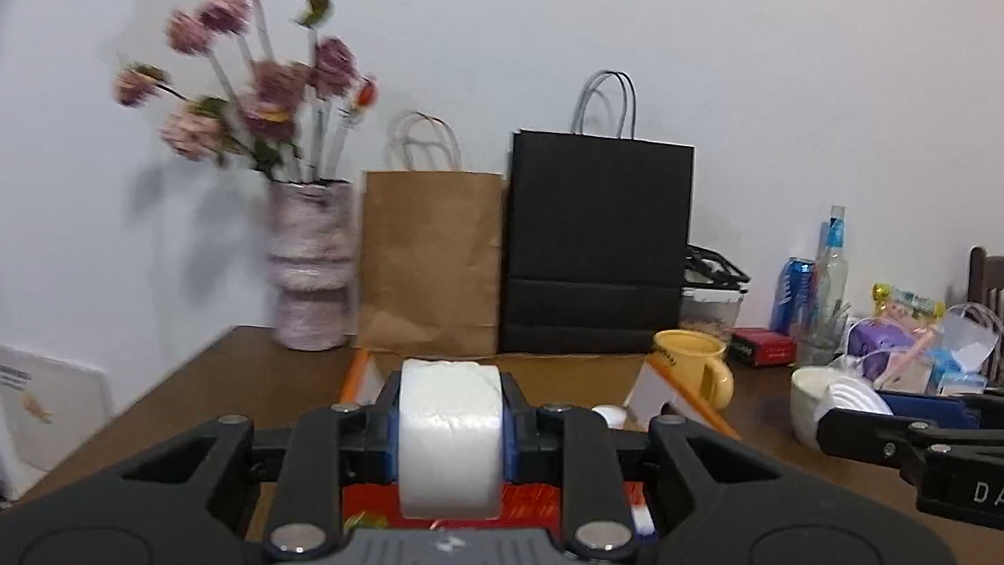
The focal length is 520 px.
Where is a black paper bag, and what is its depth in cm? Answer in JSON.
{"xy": [597, 211], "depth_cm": 67.3}
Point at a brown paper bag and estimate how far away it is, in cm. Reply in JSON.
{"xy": [430, 227], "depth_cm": 73.3}
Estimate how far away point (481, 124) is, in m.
0.763
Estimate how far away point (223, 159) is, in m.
0.633
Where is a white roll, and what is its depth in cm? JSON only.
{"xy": [449, 407], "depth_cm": 11.3}
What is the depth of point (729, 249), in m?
0.783
